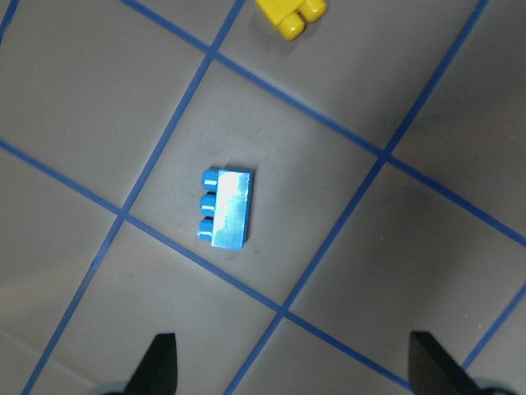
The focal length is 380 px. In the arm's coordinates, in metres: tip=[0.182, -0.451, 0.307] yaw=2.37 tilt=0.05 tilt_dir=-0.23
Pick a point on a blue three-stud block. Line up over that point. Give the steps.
Blue three-stud block: at (226, 210)
Spot straight below the gripper: (288, 209)
Gap right in the picture ~ -0.071 m
Gap up in the picture ~ 0.006 m
Picture right, in the arm's axes = (cos(yaw), sin(yaw)) = (cos(2.37), sin(2.37)) = (-0.717, 0.697)
Picture up, in the arm's axes = (-sin(yaw), cos(yaw)) = (-0.697, -0.717)
Move = gap right * picture right + gap up * picture up = -0.071 * (-0.717, 0.697) + 0.006 * (-0.697, -0.717) = (0.047, -0.054) m
Goal = tip + move = (0.182, -0.451) + (0.047, -0.054) = (0.229, -0.505) m
Length of the move = sqrt(0.047**2 + (-0.054)**2) = 0.072 m
Already lined up (within 0.02 m)? 0.072 >= 0.02, so no
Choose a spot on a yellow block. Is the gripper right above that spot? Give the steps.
Yellow block: at (292, 12)
Spot straight below the gripper: (288, 209)
Gap right in the picture ~ 0.007 m
Gap up in the picture ~ 0.222 m
Picture right, in the arm's axes = (cos(yaw), sin(yaw)) = (cos(2.37), sin(2.37)) = (-0.717, 0.697)
Picture up, in the arm's axes = (-sin(yaw), cos(yaw)) = (-0.697, -0.717)
Move = gap right * picture right + gap up * picture up = 0.007 * (-0.717, 0.697) + 0.222 * (-0.697, -0.717) = (-0.160, -0.154) m
Goal = tip + move = (0.182, -0.451) + (-0.160, -0.154) = (0.022, -0.605) m
Length of the move = sqrt((-0.160)**2 + (-0.154)**2) = 0.222 m
Lined up (within 0.02 m)? 0.222 >= 0.02, so no
